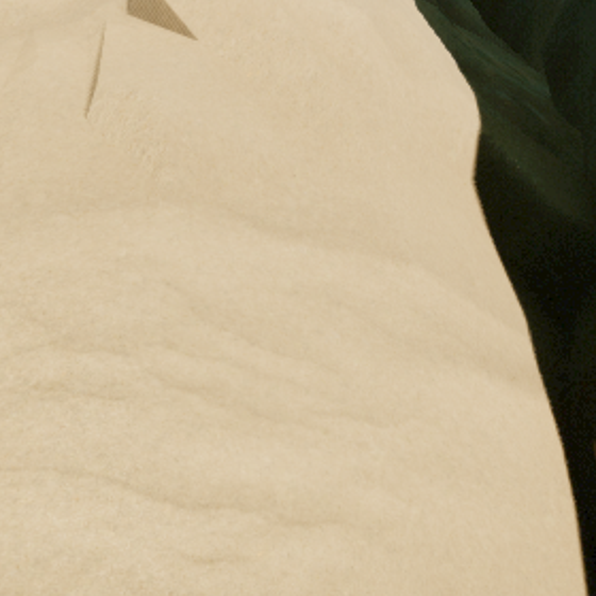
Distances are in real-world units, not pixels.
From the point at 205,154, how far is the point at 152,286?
0.68 m

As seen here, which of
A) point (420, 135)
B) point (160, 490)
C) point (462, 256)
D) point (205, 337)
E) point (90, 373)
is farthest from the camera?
point (420, 135)

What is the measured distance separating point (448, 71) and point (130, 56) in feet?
6.21

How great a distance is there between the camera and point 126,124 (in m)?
2.61

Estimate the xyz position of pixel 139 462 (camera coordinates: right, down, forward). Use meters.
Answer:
(-0.37, 0.40, 1.80)

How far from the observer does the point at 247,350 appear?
86.2 inches

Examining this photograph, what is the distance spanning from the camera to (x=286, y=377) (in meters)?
2.18

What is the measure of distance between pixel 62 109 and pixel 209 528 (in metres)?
1.74

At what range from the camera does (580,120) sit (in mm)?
5057

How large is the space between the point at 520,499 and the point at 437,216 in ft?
4.76

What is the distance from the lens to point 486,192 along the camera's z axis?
3.72 metres

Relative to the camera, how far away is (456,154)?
3745 millimetres

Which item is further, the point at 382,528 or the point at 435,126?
the point at 435,126

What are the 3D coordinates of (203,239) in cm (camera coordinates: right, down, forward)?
(-30, -20, 243)

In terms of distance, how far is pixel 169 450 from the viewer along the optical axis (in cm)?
185

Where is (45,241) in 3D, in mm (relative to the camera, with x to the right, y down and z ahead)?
(-755, -181, 2315)

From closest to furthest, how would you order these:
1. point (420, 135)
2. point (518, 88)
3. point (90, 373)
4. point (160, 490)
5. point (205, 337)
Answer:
1. point (160, 490)
2. point (90, 373)
3. point (205, 337)
4. point (420, 135)
5. point (518, 88)

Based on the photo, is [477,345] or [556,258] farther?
[556,258]

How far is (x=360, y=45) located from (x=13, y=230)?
5.76 ft

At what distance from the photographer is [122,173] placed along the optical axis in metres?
2.56

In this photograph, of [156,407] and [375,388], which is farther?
[375,388]

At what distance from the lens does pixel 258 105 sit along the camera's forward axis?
2.99m

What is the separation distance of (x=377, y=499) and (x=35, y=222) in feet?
4.60
